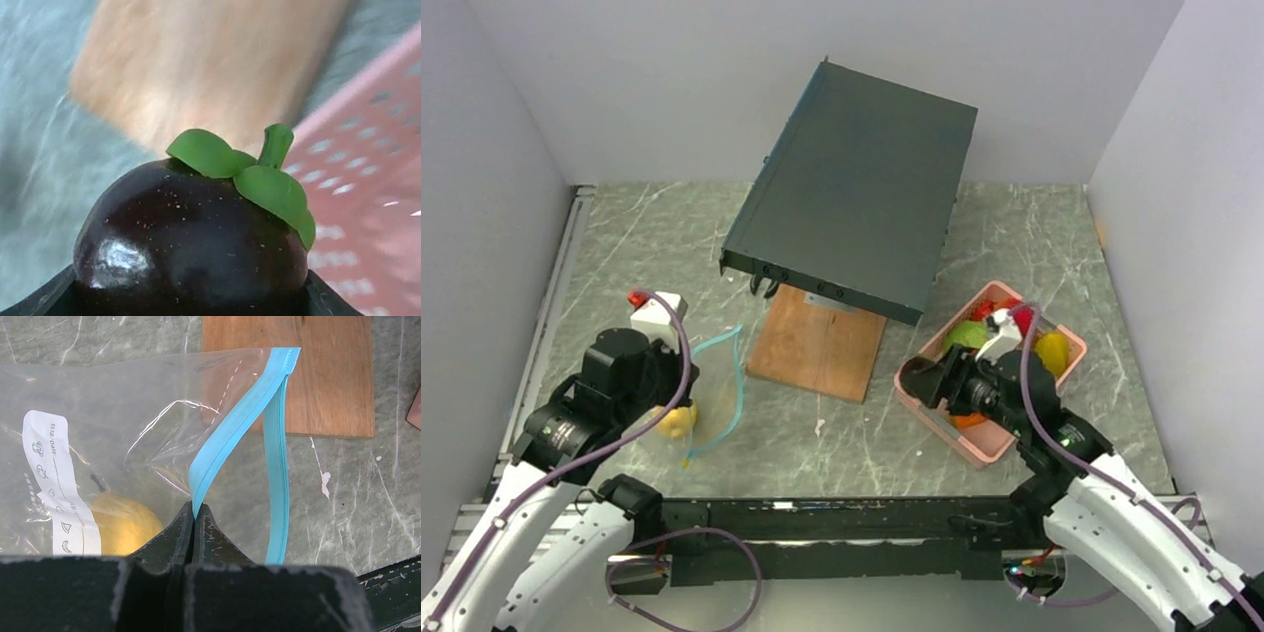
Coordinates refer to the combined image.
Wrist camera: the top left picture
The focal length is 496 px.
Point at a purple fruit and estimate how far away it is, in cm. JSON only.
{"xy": [178, 248], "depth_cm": 11.2}
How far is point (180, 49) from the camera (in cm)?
33.9
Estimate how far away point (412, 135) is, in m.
0.217
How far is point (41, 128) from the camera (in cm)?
46.8
